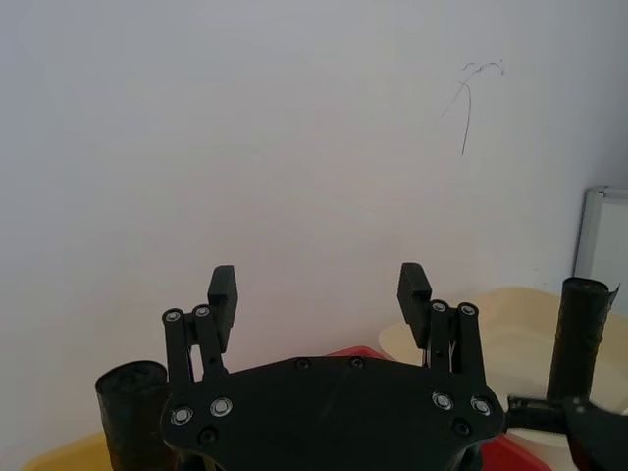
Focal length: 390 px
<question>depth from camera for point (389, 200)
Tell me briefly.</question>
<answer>The depth is 56.5 cm.</answer>
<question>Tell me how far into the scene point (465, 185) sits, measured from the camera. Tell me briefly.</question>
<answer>I'd say 64.4 cm.</answer>
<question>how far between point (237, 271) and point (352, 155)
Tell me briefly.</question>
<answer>About 21.5 cm, straight-line.</answer>
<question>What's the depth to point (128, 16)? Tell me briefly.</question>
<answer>35.9 cm or so.</answer>
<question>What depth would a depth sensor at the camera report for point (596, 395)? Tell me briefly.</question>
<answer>That's 49.5 cm.</answer>
